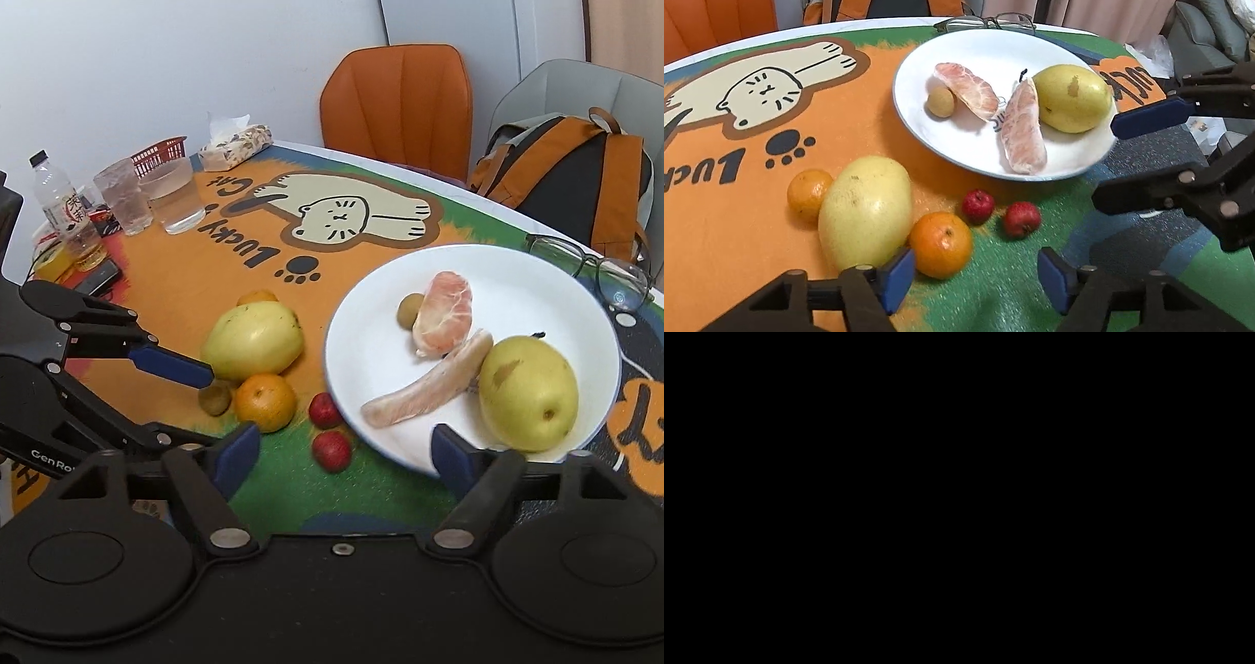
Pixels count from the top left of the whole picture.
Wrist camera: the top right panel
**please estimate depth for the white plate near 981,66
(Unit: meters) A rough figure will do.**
0.32 m

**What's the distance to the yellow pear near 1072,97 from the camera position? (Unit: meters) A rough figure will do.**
0.24 m

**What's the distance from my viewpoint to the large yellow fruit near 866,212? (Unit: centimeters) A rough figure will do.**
17 cm

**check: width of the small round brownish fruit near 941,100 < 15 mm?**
No

